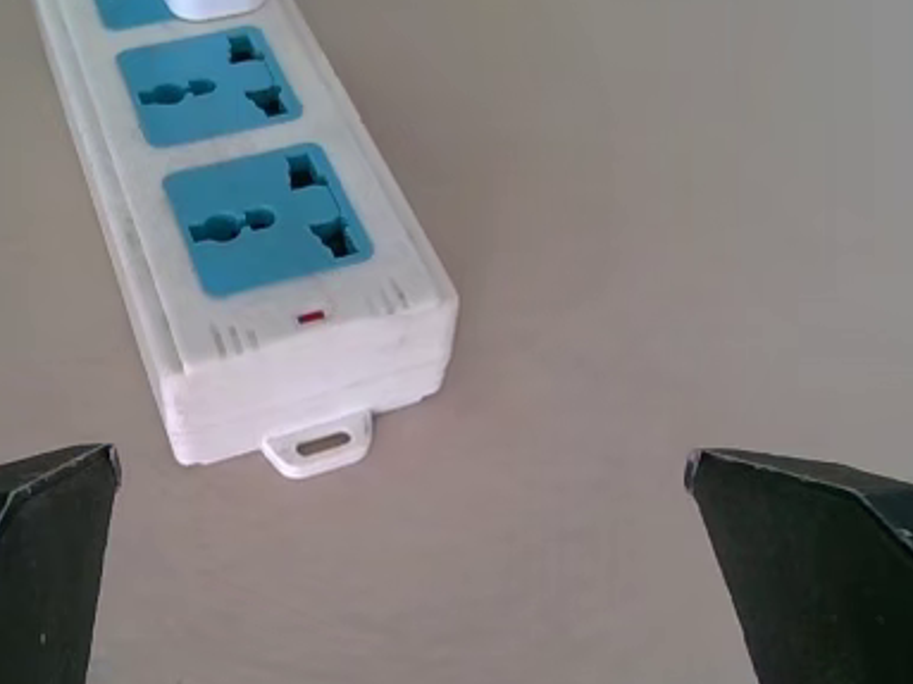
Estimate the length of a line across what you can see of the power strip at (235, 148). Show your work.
Actual size ~ 5.7 cm
Endpoints: (94, 194), (353, 110)
Apparent size = sqrt((353 - 94)**2 + (194 - 110)**2) = 272 px
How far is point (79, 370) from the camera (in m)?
0.20
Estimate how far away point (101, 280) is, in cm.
21.3
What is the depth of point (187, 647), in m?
0.17
